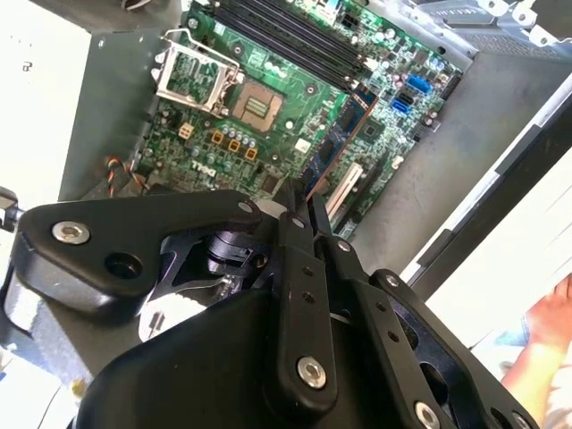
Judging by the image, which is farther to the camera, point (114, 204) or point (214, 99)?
point (214, 99)

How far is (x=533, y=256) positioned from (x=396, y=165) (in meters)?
0.241

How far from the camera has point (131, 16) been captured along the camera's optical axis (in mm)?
276

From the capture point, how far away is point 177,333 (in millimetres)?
66

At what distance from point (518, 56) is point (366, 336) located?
0.943 feet

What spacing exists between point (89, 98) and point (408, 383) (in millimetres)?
230

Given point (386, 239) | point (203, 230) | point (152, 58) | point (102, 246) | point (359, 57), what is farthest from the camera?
point (386, 239)

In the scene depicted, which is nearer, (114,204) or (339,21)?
(114,204)

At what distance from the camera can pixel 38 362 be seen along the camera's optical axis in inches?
2.92

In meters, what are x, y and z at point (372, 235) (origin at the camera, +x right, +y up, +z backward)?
(0.091, -0.023, -0.371)

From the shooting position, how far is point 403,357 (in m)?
0.075

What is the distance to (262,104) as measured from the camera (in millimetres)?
339

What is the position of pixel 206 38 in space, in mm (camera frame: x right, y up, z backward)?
(-69, 152, -304)

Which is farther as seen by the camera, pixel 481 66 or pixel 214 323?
pixel 481 66

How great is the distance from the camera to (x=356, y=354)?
0.080m

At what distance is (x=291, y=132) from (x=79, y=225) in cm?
29.7

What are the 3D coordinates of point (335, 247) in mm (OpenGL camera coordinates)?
(17, -11, -120)

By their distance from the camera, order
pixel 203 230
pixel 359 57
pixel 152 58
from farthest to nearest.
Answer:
pixel 359 57, pixel 152 58, pixel 203 230

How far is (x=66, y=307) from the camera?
0.218 feet

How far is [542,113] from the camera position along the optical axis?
19.6 cm

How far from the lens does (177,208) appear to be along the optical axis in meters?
0.095

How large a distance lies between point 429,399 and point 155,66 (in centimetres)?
32.1

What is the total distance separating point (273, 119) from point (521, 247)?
1.136 feet
